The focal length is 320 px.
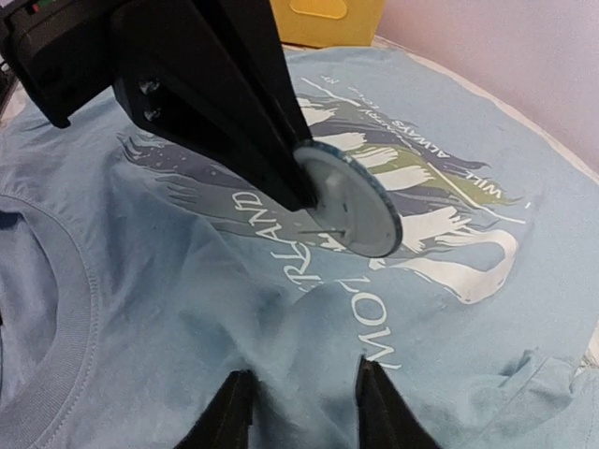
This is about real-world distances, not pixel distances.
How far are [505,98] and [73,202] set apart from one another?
0.64 m

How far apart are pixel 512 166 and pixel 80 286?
14.71 inches

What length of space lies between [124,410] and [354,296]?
11.5cm

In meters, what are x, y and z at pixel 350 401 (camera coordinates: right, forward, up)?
(0.024, 0.116, -0.073)

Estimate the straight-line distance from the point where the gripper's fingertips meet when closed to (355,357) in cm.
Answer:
4.6

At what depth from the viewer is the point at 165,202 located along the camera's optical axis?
18.2 cm

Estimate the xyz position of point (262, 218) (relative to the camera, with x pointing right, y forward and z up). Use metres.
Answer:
(-0.017, 0.184, 0.002)

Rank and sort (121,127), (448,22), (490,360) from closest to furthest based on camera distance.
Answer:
(490,360) → (121,127) → (448,22)

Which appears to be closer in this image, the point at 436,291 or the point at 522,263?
the point at 436,291

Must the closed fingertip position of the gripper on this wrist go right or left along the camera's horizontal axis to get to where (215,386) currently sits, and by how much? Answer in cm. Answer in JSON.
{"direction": "left", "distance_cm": 3.2}

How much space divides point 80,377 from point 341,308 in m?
0.12

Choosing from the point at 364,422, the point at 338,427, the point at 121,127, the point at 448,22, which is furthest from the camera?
the point at 448,22

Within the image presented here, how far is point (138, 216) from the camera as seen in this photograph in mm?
170

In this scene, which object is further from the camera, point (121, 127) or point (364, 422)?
point (121, 127)

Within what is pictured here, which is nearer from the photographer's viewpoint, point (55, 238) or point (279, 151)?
point (279, 151)

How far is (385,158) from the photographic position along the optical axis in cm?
24.6

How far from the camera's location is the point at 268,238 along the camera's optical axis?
6.86 inches

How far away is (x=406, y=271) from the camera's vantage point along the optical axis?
164 mm

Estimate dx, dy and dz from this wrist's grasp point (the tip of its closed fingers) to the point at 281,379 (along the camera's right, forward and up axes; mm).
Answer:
(-5, 26, -11)

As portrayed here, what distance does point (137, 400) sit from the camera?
10.4cm

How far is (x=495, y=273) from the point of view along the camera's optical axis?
0.17 m

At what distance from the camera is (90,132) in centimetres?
23.1

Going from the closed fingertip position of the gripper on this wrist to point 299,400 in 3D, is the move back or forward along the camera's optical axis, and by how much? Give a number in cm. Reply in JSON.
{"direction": "forward", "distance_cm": 2.0}

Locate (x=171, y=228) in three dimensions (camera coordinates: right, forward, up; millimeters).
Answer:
(-65, 167, -3)

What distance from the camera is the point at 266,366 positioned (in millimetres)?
123

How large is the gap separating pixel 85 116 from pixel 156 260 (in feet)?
0.65

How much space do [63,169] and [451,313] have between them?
27.0cm
